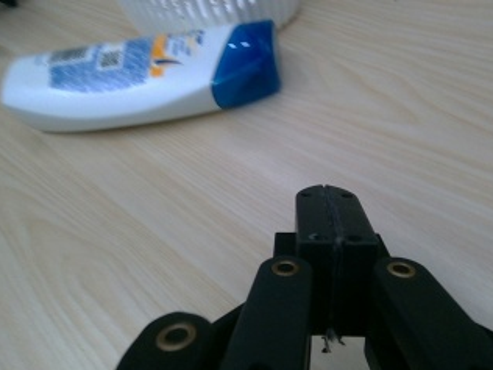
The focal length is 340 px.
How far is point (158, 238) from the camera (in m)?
0.17
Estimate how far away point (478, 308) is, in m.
0.13
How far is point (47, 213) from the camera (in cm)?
19.0
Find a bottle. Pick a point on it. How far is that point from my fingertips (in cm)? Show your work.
Where the fingertips would meet: pixel (316, 207), depth ~ 11.2 cm
Bottle: pixel (139, 74), depth ~ 19.3 cm
Ahead = object depth - fingertip depth = 19.3 - 11.2 = 8.1 cm
Right of the fingertips ~ -9.5 cm
Down from the fingertips ~ -7.1 cm
Total distance = sqrt(ahead**2 + right**2 + down**2) = sqrt(8.1**2 + (-9.5)**2 + (-7.1)**2) = 14.4 cm
